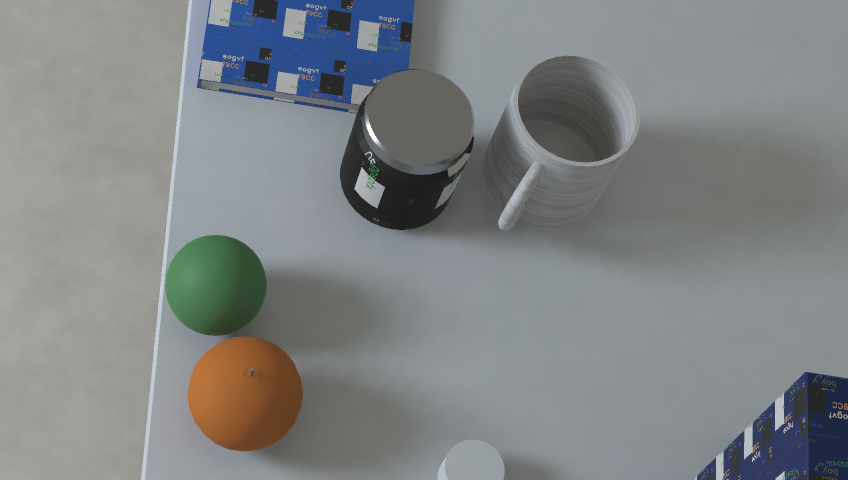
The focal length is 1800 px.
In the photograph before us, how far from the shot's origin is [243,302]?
1.166 m

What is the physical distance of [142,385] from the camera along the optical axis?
6.439 ft

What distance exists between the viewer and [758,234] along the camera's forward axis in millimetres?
1325

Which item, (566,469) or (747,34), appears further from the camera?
(747,34)

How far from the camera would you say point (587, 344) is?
126.0cm

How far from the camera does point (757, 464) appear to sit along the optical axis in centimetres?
110.9

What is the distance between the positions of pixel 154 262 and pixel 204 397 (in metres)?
0.913

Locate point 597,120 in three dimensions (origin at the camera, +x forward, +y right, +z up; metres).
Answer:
(1.297, 0.125, 0.086)

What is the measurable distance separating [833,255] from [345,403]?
388mm

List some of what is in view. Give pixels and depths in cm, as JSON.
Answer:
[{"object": "ball", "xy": [215, 285], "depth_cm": 115.7}]

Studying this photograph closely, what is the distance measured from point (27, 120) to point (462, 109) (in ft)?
3.251

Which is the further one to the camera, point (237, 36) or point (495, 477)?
point (237, 36)

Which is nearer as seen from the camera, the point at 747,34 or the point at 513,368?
the point at 513,368

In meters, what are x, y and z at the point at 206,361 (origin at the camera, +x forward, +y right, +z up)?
(1.143, -0.138, -0.077)

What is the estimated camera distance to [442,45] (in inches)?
52.88

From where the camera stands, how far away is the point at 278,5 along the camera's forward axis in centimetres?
131.5

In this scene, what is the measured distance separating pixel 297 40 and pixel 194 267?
0.738ft

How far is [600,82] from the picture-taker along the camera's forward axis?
1.264m
